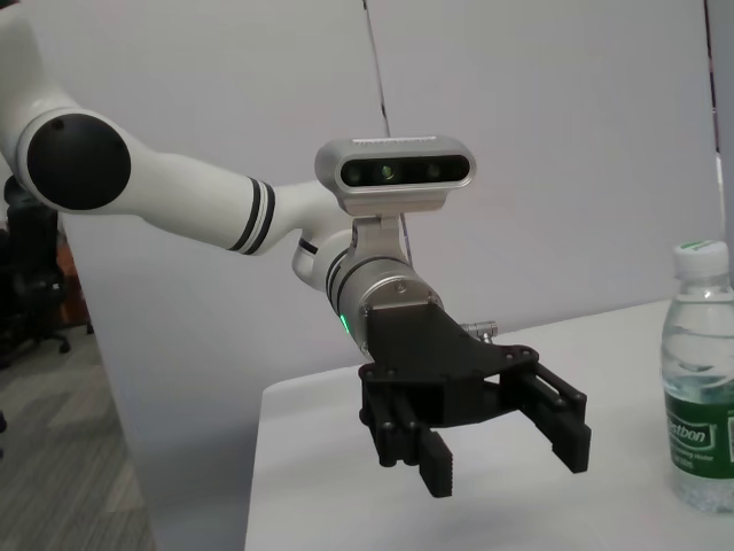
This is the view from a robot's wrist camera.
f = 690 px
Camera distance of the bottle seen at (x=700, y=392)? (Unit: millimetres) around 451 millimetres
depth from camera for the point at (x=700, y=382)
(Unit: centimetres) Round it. around 45 centimetres
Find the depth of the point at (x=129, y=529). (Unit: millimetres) around 1917 millimetres
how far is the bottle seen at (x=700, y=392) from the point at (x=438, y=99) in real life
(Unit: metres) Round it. around 0.49 metres
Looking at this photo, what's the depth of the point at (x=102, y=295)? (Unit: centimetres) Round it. around 83 centimetres
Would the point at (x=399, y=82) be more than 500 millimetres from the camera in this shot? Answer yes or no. yes
